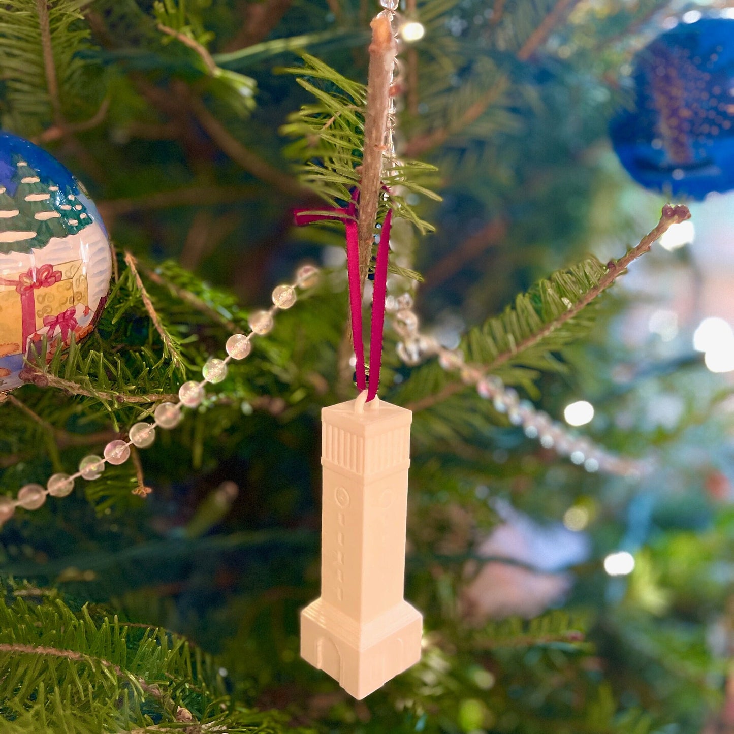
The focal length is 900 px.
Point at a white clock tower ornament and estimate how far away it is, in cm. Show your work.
Location: (362, 550)
Endpoints: (360, 697), (364, 395)
Size in the image = √((364 − 360)² + (697 − 395)²) = 302 px
Physical size ≈ 9.4 cm
Distance = focal length × physical size ÷ size in the image = 900 × 9.4 ÷ 302 = 28.0 cm
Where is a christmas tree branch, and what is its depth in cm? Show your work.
Location: (544, 316)
Endpoints: (414, 411), (687, 209)
Size in the image = √((687 − 414)² + (411 − 209)²) = 340 px
Physical size ≈ 11.9 cm
Distance = focal length × physical size ÷ size in the image = 900 × 11.9 ÷ 340 = 31.5 cm
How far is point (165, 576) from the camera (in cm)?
39.7
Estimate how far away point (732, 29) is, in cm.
35.4
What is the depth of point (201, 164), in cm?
45.6
